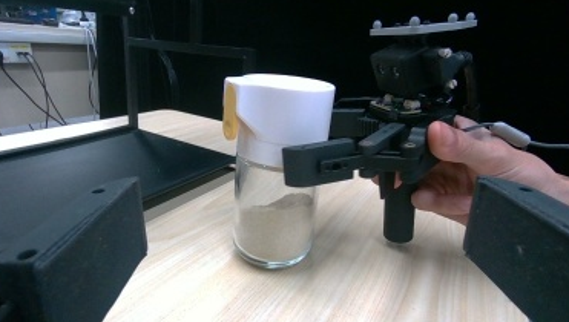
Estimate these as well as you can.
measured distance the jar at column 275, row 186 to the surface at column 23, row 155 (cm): 31.3
